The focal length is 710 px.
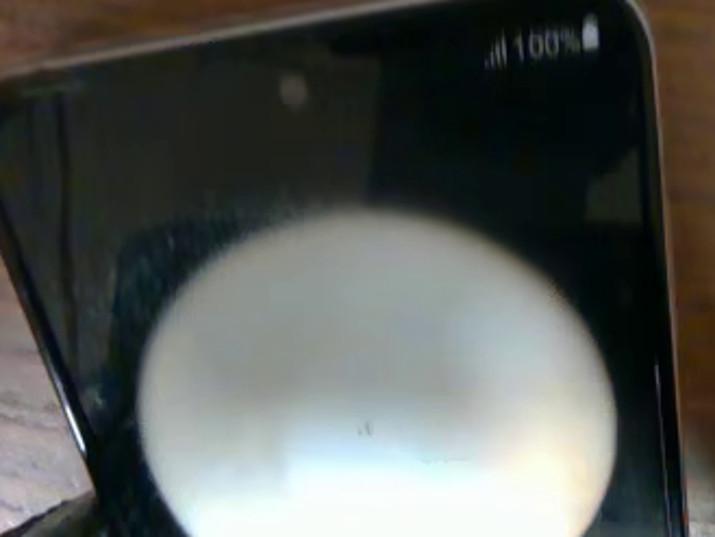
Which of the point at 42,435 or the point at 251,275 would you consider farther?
the point at 42,435

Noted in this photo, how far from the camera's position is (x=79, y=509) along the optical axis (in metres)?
0.091

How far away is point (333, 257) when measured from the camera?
0.073 meters

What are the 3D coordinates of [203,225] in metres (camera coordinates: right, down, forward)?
(-0.015, -0.004, 0.076)

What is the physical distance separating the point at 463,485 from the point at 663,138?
4.4 centimetres

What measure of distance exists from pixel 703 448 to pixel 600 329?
0.028 meters

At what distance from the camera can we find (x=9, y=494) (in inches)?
4.05

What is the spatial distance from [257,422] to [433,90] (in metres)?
0.039

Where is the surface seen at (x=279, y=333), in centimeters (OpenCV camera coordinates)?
(-0.8, 0.7, 7.4)

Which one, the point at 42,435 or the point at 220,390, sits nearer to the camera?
the point at 220,390

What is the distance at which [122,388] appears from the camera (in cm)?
8.3

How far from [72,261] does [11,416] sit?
0.102 feet

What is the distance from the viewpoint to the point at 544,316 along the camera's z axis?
0.070m

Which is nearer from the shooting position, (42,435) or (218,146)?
(218,146)

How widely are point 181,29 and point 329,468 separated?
4.8cm

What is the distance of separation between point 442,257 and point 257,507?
0.111 feet

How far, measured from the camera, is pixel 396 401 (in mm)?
73

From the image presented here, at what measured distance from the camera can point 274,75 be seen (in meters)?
0.071

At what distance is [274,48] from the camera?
0.070m

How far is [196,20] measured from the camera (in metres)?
0.079

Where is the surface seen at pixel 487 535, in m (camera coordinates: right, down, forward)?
(0.014, 0.029, 0.074)
